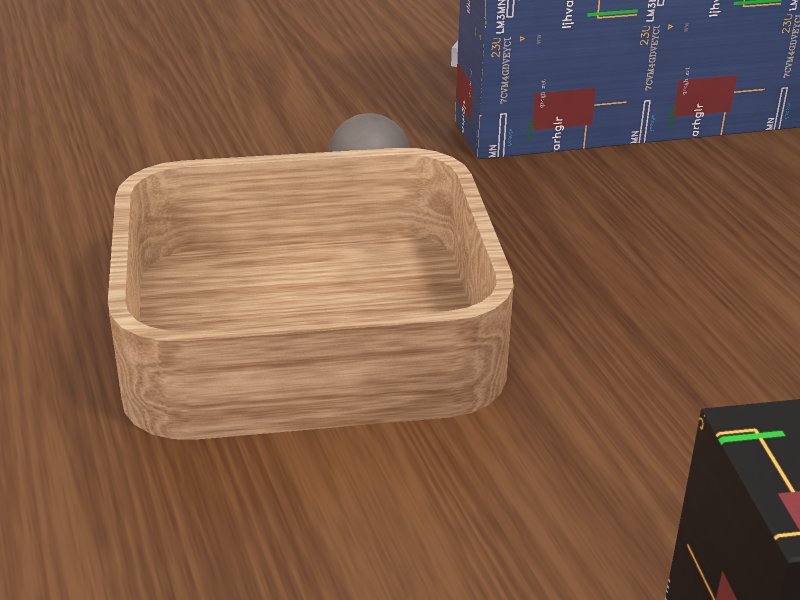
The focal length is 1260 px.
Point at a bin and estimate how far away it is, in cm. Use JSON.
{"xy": [306, 270], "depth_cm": 70.7}
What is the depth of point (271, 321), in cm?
66.6
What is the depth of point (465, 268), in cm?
68.5
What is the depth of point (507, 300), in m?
0.59
